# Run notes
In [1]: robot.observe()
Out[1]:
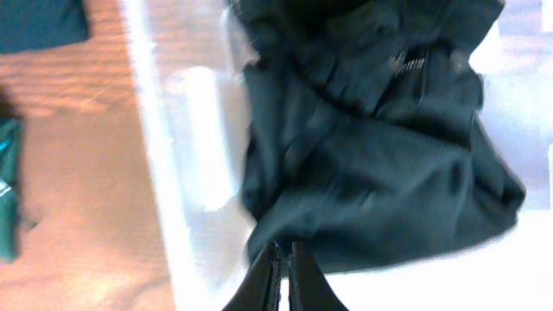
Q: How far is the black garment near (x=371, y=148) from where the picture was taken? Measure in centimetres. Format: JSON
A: {"value_cm": 21.8}
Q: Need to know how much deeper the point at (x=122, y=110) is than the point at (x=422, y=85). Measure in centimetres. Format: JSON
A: {"value_cm": 7.1}
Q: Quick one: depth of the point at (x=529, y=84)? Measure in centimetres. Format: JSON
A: {"value_cm": 24.4}
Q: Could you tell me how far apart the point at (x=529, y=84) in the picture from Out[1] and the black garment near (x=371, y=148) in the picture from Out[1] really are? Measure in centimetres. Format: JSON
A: {"value_cm": 16.1}
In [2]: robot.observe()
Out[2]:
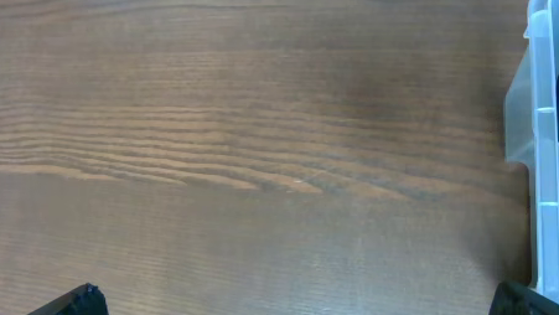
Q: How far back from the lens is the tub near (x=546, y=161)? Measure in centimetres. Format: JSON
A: {"value_cm": 20.3}
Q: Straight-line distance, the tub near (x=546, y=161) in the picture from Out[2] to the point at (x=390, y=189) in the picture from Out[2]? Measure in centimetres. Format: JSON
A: {"value_cm": 15.6}
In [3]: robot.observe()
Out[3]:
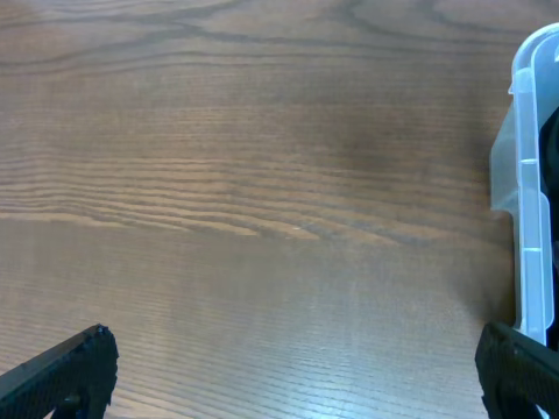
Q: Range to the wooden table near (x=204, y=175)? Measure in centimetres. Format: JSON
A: {"value_cm": 41.8}
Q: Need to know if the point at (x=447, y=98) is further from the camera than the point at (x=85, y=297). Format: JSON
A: {"value": false}
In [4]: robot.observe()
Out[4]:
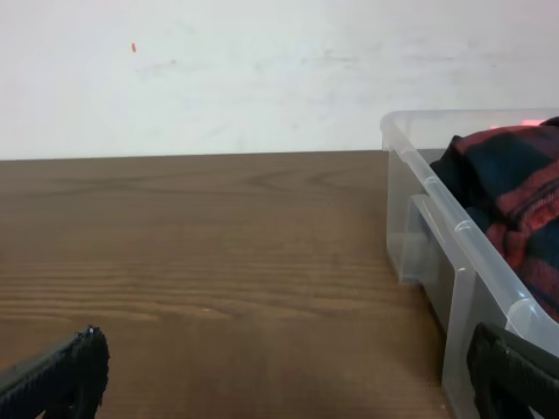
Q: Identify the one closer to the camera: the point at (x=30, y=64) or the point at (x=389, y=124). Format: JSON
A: {"value": "point at (x=389, y=124)"}
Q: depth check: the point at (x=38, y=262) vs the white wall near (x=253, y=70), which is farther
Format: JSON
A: {"value": "white wall near (x=253, y=70)"}
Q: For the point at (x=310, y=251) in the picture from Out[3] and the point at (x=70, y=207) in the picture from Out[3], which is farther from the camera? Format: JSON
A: {"value": "point at (x=70, y=207) in the picture from Out[3]"}
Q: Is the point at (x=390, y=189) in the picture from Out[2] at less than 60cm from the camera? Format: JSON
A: {"value": true}
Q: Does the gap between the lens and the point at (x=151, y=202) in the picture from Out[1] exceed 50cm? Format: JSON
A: {"value": false}
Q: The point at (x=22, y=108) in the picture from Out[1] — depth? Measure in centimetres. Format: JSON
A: {"value_cm": 29.5}
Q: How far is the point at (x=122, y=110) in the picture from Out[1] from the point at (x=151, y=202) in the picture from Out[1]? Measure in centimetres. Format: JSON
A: {"value_cm": 10.0}
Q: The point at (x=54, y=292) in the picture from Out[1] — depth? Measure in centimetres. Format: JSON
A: {"value_cm": 32.0}
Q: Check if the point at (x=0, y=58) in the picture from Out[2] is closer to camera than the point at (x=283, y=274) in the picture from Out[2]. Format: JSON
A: {"value": false}
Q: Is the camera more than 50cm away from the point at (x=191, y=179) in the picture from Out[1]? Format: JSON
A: {"value": false}
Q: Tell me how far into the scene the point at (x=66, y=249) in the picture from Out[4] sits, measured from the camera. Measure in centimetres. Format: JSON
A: {"value_cm": 41.4}
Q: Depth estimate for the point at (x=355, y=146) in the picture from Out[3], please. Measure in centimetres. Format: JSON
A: {"value_cm": 37.8}
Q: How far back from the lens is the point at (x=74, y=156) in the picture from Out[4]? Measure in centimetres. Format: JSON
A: {"value_cm": 63.4}
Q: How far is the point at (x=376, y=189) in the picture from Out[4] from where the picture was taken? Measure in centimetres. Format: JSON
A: {"value_cm": 50.3}
